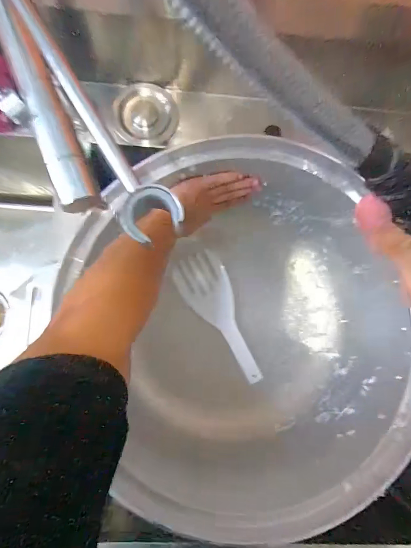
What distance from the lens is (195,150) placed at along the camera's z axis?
16.93 inches

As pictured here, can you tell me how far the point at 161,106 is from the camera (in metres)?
0.424

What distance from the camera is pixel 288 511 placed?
0.372 metres

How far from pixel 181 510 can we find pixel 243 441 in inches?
5.46

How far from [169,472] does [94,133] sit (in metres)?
0.512

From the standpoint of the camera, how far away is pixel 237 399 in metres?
0.568

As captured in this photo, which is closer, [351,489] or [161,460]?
[351,489]

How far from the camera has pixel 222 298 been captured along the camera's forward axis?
590 millimetres

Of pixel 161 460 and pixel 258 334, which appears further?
pixel 258 334

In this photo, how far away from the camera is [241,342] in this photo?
58.9cm

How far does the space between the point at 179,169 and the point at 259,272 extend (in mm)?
269

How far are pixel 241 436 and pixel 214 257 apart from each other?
314 millimetres

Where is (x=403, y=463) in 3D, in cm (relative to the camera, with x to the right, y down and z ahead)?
(23.0, 22.1, 37.0)

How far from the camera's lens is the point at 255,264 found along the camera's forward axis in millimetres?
602

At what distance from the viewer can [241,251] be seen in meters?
0.593

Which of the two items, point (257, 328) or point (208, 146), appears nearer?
point (208, 146)

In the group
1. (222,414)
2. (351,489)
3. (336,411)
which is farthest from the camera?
(222,414)

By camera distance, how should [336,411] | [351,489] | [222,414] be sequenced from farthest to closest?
[222,414], [336,411], [351,489]

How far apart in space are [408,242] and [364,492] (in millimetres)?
357

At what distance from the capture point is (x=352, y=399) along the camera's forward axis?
48.5cm

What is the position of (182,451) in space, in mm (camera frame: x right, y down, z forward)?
(-38, 291, 523)

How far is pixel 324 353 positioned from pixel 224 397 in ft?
0.644

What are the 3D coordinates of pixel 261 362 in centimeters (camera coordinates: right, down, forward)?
(10.4, 16.3, 58.8)
